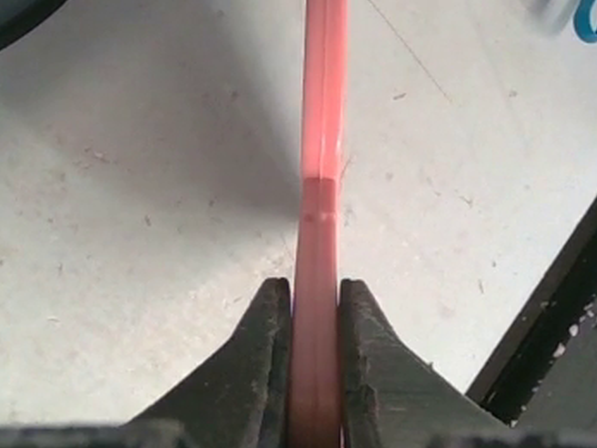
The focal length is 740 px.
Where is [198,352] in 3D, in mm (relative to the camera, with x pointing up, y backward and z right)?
(-49, -289, -38)

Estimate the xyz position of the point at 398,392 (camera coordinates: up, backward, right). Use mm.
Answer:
(-20, -89, 12)

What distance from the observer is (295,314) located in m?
0.121

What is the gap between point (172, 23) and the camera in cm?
28.6

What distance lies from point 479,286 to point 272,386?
0.860 feet

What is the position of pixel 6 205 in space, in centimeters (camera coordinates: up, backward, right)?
(0.6, -26.3, -10.2)

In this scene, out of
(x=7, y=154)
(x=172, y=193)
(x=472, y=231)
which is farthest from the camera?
(x=472, y=231)

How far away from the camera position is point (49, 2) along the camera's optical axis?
0.263 m

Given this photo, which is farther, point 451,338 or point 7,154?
point 451,338

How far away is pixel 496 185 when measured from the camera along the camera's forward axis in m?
0.345

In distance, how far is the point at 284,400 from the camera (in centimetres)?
8.8

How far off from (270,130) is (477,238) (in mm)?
111

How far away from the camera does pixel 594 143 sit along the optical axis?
0.370 metres

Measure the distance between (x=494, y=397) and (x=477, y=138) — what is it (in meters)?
0.123

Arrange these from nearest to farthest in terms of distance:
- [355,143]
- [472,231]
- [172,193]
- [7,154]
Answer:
[7,154] → [172,193] → [355,143] → [472,231]

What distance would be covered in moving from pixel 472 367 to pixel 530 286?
0.163 feet

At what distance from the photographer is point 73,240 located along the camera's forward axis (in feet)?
0.891

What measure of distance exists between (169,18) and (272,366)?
21.6cm

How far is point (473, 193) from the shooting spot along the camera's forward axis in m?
0.340

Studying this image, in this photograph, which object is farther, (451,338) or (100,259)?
(451,338)

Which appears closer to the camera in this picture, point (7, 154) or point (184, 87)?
point (7, 154)

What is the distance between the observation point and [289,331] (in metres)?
0.114

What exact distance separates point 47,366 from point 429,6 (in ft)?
0.723
